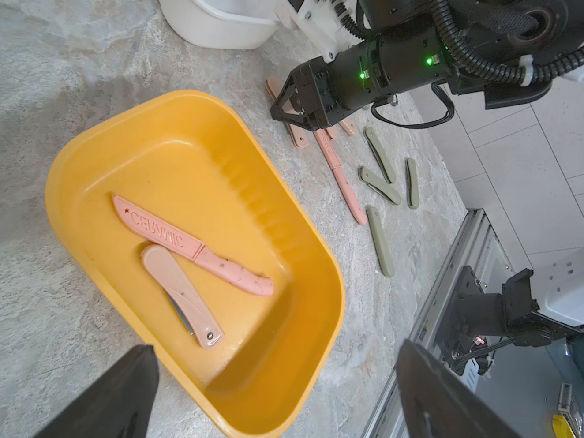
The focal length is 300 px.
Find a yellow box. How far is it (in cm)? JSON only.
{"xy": [177, 155], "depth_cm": 28.6}
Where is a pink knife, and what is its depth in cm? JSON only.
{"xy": [151, 227], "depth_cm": 25.2}
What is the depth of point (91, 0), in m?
0.283
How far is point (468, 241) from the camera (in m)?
0.604
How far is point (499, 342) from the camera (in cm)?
49.8
